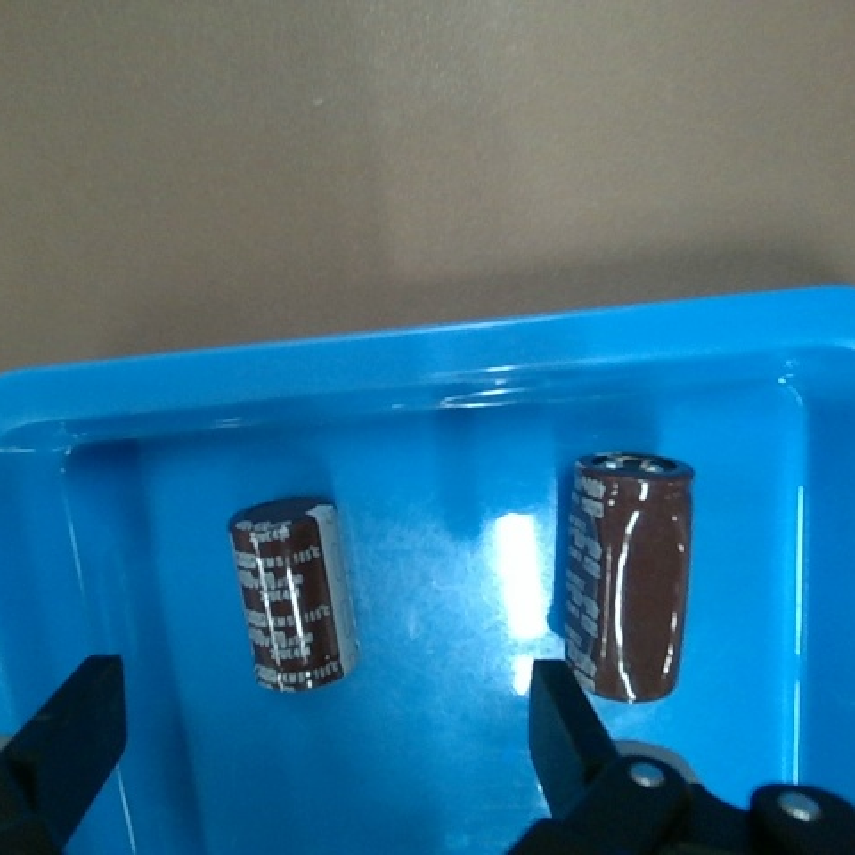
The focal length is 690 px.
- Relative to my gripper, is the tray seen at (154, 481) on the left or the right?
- left
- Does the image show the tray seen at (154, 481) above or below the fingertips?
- above
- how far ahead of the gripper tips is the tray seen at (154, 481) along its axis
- approx. 0.042 m
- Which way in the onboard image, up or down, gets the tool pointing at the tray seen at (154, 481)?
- up
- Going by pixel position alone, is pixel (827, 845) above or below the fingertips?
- below
